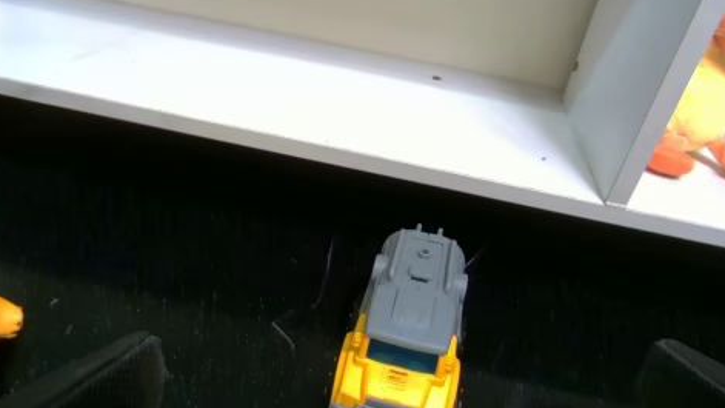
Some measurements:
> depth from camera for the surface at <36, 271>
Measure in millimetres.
roughly 311 mm
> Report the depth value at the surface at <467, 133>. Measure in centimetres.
roughly 33.8 cm
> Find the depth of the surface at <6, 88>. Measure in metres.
roughly 0.316 m
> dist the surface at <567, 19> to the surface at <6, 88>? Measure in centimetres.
roughly 41.1 cm
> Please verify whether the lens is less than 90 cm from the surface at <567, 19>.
yes
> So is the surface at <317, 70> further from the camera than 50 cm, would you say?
no
